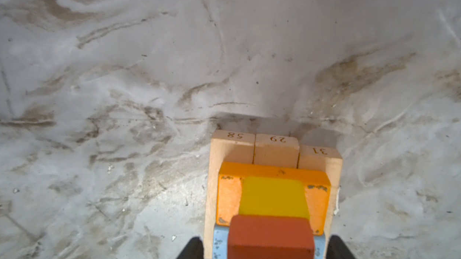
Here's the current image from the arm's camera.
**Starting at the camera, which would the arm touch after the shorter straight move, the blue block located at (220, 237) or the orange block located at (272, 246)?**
the orange block

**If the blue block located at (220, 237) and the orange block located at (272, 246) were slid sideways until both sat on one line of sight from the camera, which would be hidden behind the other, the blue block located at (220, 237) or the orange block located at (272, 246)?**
the blue block

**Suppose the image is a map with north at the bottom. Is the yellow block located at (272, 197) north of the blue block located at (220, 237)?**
no

